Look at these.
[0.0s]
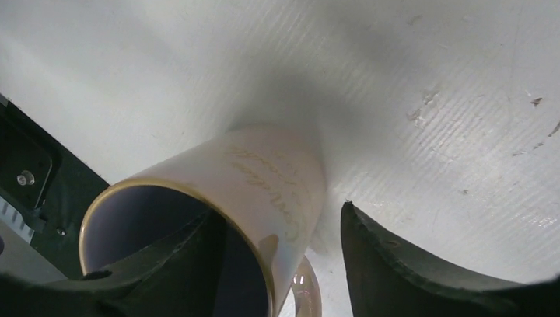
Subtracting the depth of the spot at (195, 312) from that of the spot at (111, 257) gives five centimetres.
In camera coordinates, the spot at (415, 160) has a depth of twenty centimetres.
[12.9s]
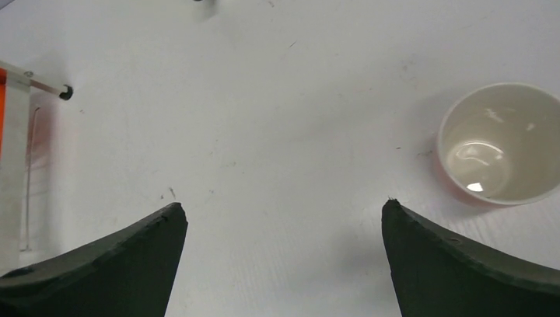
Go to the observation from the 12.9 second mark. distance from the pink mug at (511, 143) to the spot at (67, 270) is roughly thirty-two centimetres
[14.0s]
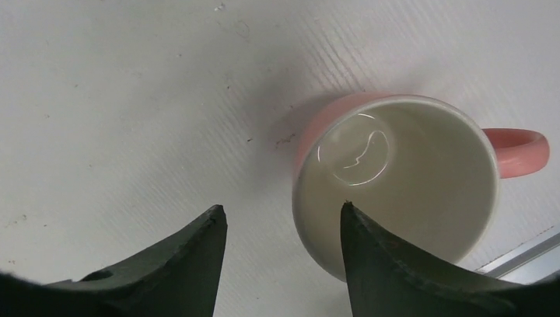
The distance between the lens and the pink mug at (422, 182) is eighteen centimetres.
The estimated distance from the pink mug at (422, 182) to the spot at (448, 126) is five centimetres.
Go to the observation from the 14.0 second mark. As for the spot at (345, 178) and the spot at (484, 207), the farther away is the spot at (345, 178).
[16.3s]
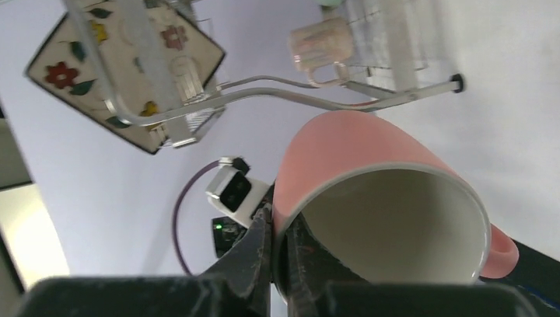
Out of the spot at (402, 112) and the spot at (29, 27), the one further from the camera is the spot at (29, 27).
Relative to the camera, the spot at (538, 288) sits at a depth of thirty-six centimetres.
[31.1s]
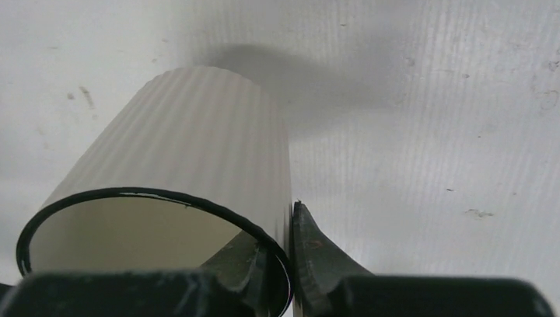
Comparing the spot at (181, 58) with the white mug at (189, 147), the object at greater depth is the spot at (181, 58).
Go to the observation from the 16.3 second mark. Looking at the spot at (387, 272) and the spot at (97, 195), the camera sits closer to the spot at (387, 272).
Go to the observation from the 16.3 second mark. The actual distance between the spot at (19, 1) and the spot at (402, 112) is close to ninety-four centimetres.
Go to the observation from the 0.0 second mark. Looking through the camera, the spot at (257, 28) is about twenty-one centimetres away.
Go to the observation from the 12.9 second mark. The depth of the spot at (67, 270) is eight centimetres.
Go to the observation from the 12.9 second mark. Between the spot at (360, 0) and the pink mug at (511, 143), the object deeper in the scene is the spot at (360, 0).
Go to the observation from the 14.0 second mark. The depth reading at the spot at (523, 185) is twenty-three centimetres.
